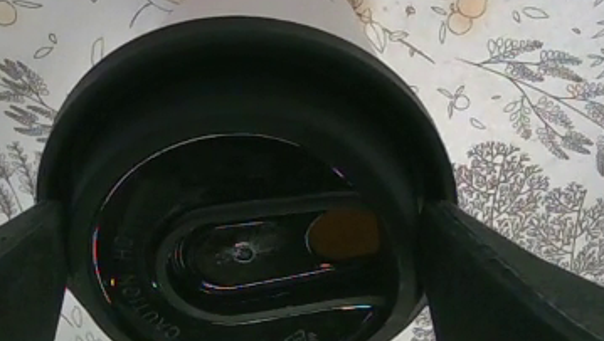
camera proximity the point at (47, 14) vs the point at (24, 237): The point at (24, 237)
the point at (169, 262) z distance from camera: 14.3 cm
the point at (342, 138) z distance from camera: 12.9 cm
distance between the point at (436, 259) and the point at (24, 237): 7.4 cm
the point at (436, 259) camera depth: 13.9 cm
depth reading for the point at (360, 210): 14.1 cm
